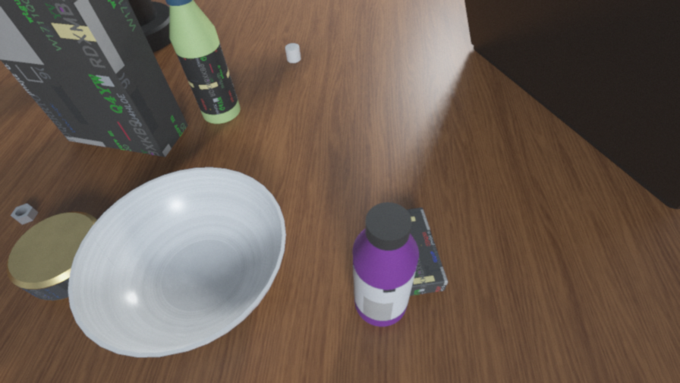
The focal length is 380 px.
**Question:** 20 cm — is the can at (48, 254) closer than that to the camera?
**Answer:** No.

**Question:** From where this photo was taken, how far away is the bowl at (177, 262)? Reply in plain English.
**Answer:** Around 37.8 cm.

**Question:** How much distance lies between the nut at (24, 213) and the spot at (593, 152), point to point? Reply in plain English.
**Answer:** That's roughly 66.0 cm.

**Question:** what is distance of the nut at (24, 213) to the camera
Reply in plain English.
**Answer:** It's 41.8 cm away.

**Question:** Using depth, how far is the cap at (293, 52) from the can at (48, 254)? Reply in plain English.
**Answer:** My estimate is 41.0 cm.

**Question:** From this vantage point, how far off is the spot at (299, 119)? Reply in plain English.
**Answer:** Somewhere near 51.0 cm.

